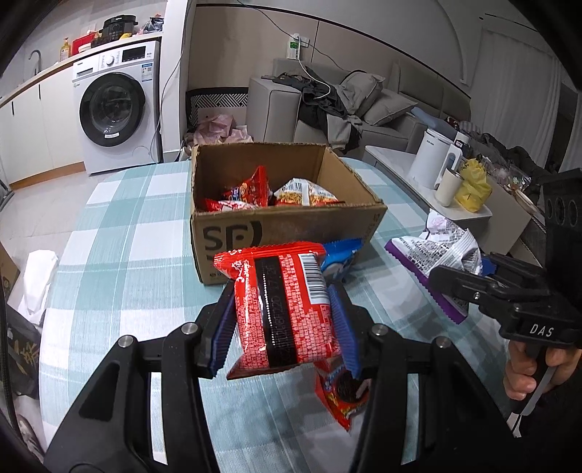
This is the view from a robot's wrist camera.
Input: Work out how far the sofa @ [376, 137] is from the camera's viewpoint. [centimetres]
Output: About 184.1 cm
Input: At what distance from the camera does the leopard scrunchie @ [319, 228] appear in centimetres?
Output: I can't spot any leopard scrunchie.
Input: How far back from the lens is the red snack packet @ [284, 309] in centimetres?
Output: About 9.8 cm
